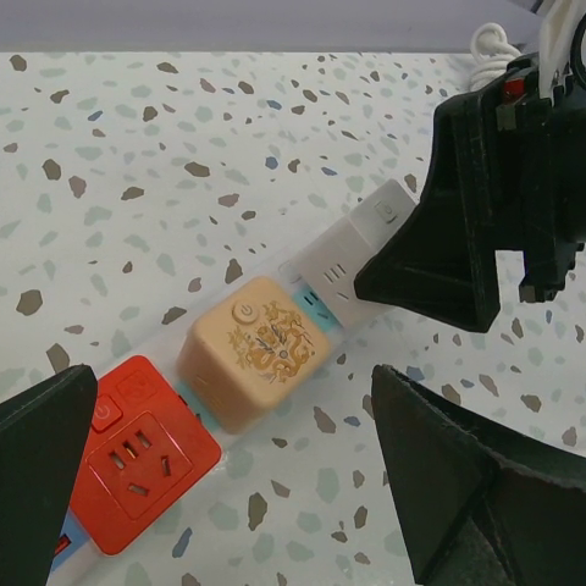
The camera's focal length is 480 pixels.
[request] Which direction, left or right, would a camera pan that heads toward the red cube socket?
[reply] Left
[request] In top-left-origin pixel coordinates, would checking whether the y of the white socket adapter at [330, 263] exceeds the y of the red cube socket return true?
[reply] No
[request] In the camera image, which way does the gripper travel when it goes straight from the red cube socket over to the white socket adapter: left or right?
[reply] Right
